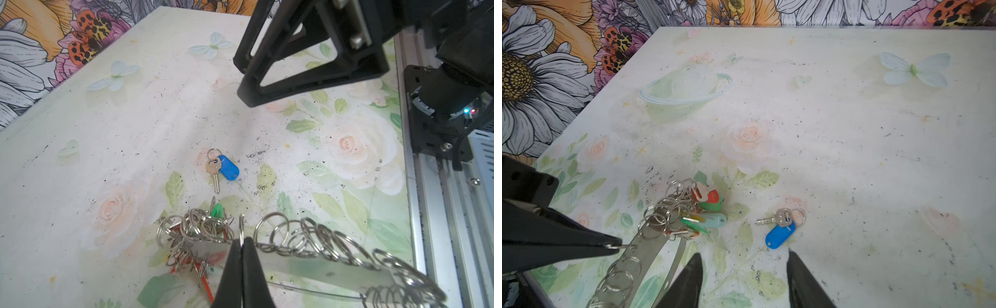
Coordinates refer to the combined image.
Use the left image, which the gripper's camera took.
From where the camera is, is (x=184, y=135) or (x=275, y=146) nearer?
(x=275, y=146)

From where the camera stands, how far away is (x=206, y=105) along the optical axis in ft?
1.16

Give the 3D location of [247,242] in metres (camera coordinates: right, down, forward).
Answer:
(0.000, 0.040, 0.089)

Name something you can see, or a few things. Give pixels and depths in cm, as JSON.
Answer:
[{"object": "blue tag", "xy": [228, 168], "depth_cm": 27.5}]

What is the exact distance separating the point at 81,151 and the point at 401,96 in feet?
1.93

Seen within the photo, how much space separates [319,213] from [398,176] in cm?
13.0

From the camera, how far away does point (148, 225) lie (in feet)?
0.81

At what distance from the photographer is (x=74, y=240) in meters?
0.24

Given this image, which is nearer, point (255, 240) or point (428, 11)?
point (428, 11)

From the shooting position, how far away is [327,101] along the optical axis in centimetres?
34.3

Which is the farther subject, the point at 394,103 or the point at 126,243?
the point at 394,103

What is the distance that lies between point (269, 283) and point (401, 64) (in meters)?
0.47

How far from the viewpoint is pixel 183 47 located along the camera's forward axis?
460mm

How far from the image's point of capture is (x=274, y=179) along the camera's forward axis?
0.27m

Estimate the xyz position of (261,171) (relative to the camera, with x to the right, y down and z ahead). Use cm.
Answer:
(2.1, 2.4, 27.9)

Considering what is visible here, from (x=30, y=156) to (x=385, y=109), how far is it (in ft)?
2.09

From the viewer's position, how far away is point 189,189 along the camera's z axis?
0.27 metres

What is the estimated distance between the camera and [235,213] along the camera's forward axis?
0.822 ft
